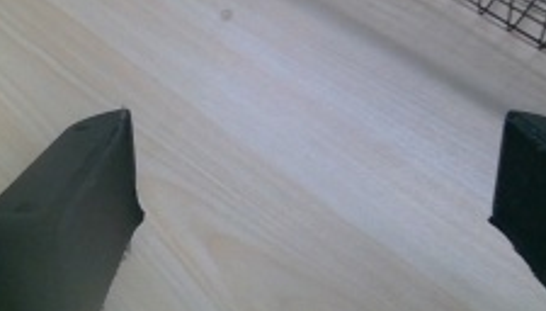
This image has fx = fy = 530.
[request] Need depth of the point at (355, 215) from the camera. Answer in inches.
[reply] The depth of the point at (355, 215) is 7.4in.
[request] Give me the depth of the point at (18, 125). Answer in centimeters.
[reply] The range from the camera to the point at (18, 125) is 25.2cm.
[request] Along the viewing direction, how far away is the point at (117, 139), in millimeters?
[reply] Looking through the camera, the point at (117, 139) is about 90mm away.
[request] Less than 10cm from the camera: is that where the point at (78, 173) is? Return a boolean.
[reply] true
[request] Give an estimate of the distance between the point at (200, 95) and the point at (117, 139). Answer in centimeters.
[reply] A string stretched from the point at (200, 95) to the point at (117, 139) would measure 13.6cm.
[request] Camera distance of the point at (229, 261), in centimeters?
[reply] In camera coordinates, the point at (229, 261) has a depth of 19.8cm.
